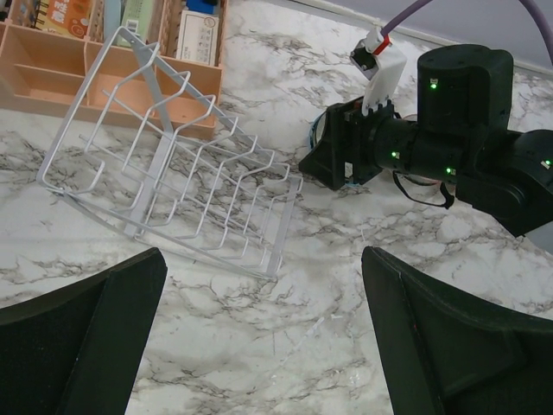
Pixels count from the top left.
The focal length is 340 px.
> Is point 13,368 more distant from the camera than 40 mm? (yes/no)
Yes.
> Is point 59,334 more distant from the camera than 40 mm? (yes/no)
Yes.
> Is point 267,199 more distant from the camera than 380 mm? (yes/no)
Yes.
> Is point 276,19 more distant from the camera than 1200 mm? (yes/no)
No.
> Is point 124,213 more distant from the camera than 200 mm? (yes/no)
Yes.
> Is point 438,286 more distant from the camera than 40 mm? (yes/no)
Yes.
